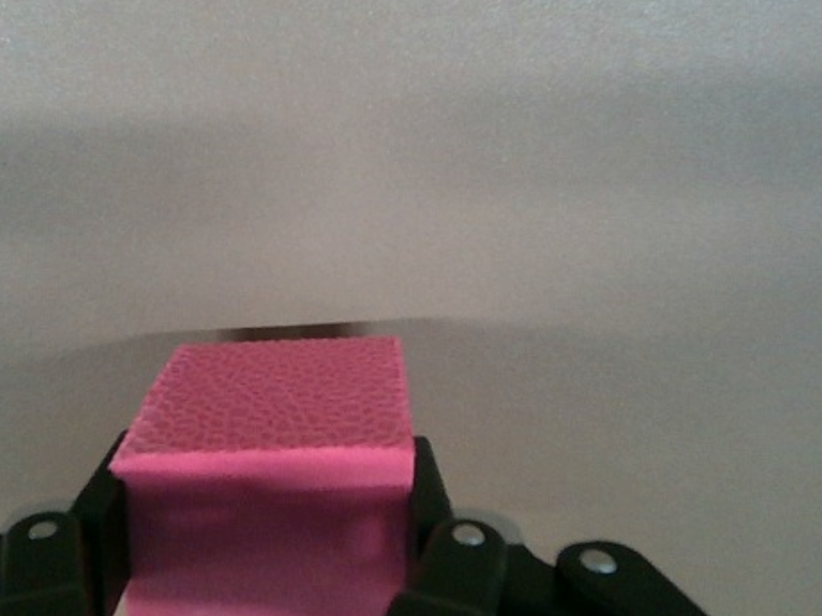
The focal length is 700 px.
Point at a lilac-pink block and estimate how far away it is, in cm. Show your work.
Position in the image: (265, 457)
Opposite edges: (129, 502), (408, 491)
Apparent size = sqrt((408 - 129)**2 + (502 - 491)**2) = 279 px
True size ~ 5.3 cm
Depth = focal length * true size / apparent size = 700 * 5.3 / 279 = 13.3 cm
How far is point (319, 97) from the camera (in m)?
0.189
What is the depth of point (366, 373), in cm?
16.3
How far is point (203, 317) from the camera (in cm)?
20.4
